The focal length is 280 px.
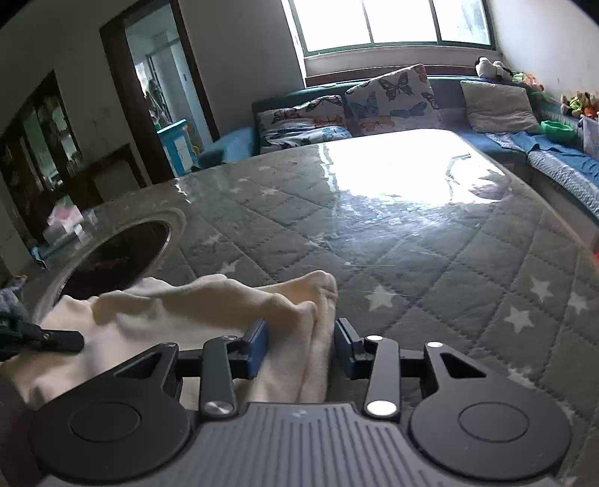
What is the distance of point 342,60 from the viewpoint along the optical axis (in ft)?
6.527

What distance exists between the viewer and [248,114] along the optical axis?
6.177 feet

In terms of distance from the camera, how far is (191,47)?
59.94 inches

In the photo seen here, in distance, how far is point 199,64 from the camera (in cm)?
162.3

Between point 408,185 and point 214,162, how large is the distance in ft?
4.091

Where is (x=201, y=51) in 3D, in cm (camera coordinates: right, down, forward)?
(-77.0, -161.1, 155.8)

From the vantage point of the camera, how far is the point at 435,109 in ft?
4.866

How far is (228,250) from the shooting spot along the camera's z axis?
27.7 centimetres

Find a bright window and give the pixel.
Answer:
(393, 22)

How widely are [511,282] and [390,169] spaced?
235mm

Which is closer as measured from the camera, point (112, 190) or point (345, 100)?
point (345, 100)

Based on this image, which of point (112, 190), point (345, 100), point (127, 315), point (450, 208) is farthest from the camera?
point (112, 190)

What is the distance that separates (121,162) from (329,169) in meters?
2.562

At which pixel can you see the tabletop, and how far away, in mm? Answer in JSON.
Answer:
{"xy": [430, 262], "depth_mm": 194}

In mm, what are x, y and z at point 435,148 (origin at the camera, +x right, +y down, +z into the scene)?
(212, -181, 378)

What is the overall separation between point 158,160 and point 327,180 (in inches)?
101.94

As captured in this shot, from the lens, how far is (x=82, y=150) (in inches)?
80.53

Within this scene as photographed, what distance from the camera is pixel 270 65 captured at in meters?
1.637

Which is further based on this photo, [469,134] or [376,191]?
[469,134]
